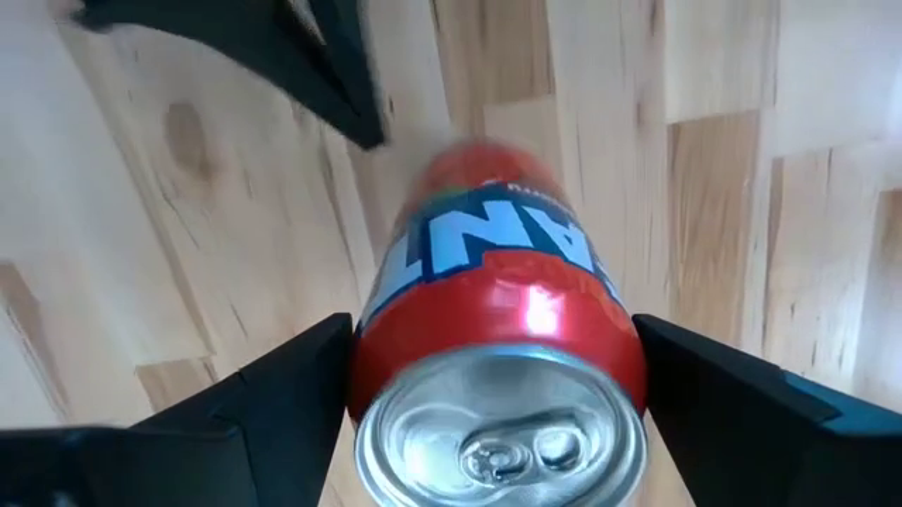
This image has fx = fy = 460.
The gripper tips — how far from the red cola can at pixel 496,400 (metres)? A rough figure will do.
Answer:
0.03 metres.
Can you tell me the distance from the gripper's fingers to the silver can at pixel 502,427?
A) 0.03 metres B) 0.05 metres
Answer:
A
